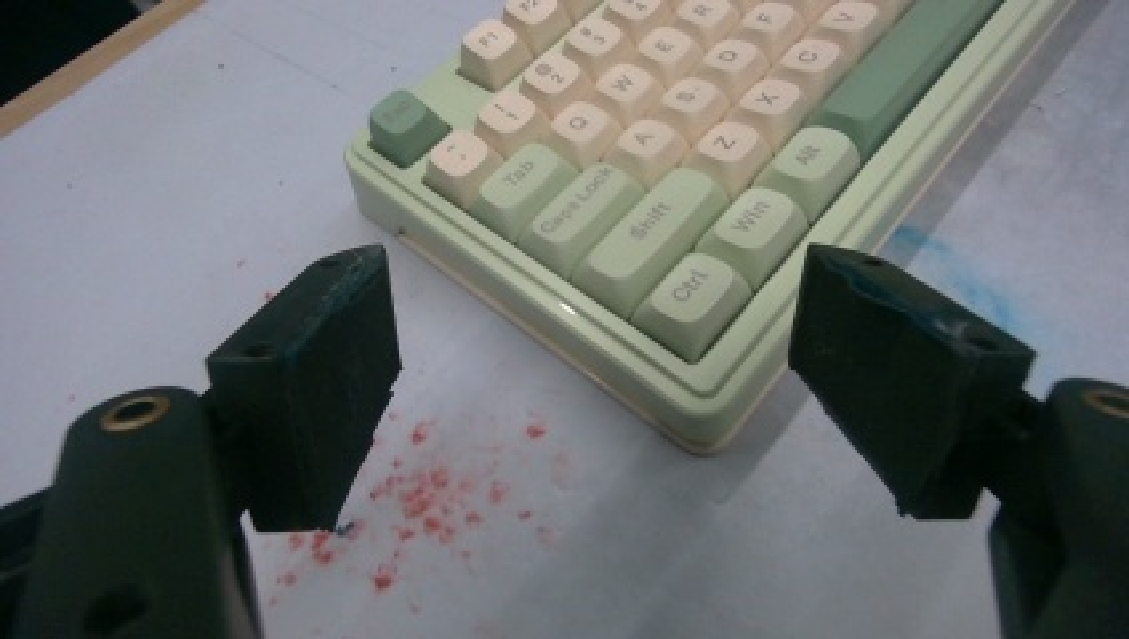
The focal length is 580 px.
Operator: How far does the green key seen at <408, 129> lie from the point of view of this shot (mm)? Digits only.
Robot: 166
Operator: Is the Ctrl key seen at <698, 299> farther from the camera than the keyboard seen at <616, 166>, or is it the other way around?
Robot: keyboard
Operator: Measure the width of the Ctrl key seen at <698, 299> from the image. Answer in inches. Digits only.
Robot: 0.9
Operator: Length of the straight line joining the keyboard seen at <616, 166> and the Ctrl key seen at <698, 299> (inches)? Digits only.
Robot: 1.9
